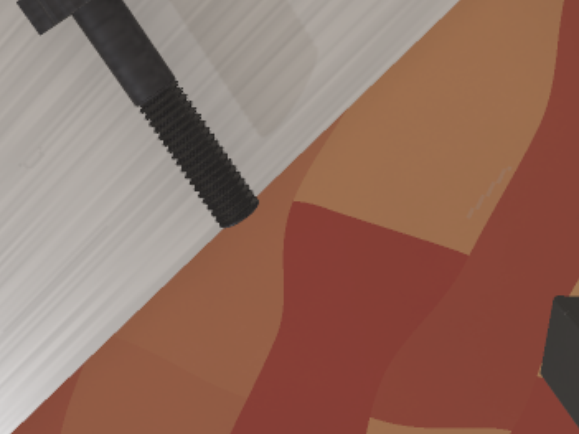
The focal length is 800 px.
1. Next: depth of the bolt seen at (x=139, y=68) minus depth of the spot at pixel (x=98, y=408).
-1.5 inches
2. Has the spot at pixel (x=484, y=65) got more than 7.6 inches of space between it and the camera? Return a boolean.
false
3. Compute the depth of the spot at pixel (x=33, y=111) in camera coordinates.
5.2 inches
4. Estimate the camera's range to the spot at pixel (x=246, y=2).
5.1 inches
